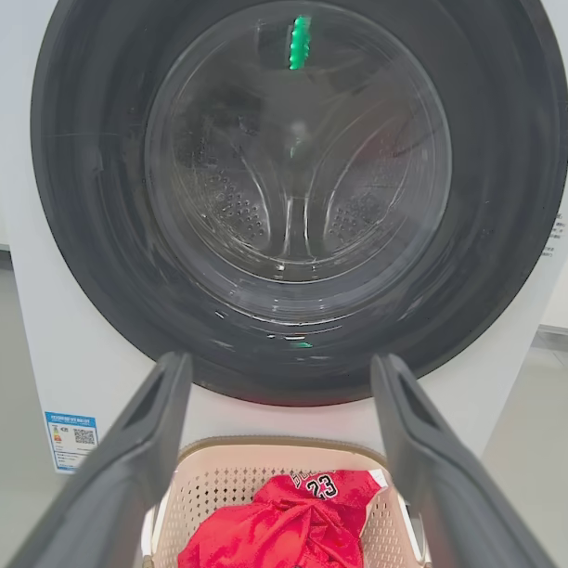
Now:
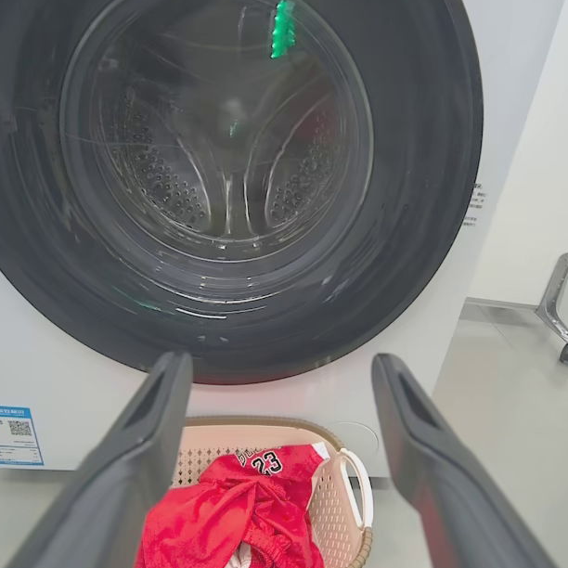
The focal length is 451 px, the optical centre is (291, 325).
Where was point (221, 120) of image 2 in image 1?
[286, 141]
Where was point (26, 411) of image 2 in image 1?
[91, 421]
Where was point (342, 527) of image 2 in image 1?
[397, 559]
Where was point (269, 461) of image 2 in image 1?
[324, 485]
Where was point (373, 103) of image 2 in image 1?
[450, 129]
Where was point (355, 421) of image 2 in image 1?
hidden
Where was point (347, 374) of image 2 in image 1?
hidden
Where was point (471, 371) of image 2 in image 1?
[528, 400]
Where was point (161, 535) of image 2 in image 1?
[218, 553]
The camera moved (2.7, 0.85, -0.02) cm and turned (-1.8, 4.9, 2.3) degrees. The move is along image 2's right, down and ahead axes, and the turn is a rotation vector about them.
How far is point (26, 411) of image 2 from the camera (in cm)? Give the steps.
Match in image 1: (91, 421)
Lens distortion: small
Without the rotation = (91, 421) rotated by (1.8, -4.9, -2.3) degrees = (48, 419)
Disparity in x = 48 - 26 = 22 px
Pixels from centre = 48 - 291 = -243 px
Depth = (focal length * move right - pixels from centre * move ahead) / disparity = (451 * 2.7 - (-243) * (-0.02)) / 22 = (1217.7 - 4.86) / 22 = 1212.84 / 22 = 55.1 cm
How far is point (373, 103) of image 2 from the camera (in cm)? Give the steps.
Match in image 1: (450, 129)
Lens distortion: small
Without the rotation = (450, 129) rotated by (1.8, -4.9, -2.3) degrees = (402, 112)
Disparity in x = 402 - 373 = 29 px
Pixels from centre = 402 - 291 = 111 px
Depth = (focal length * move right - pixels from centre * move ahead) / disparity = (451 * 2.7 - 111 * (-0.02)) / 29 = (1217.7 - (-2.22)) / 29 = 1219.92 / 29 = 42.1 cm
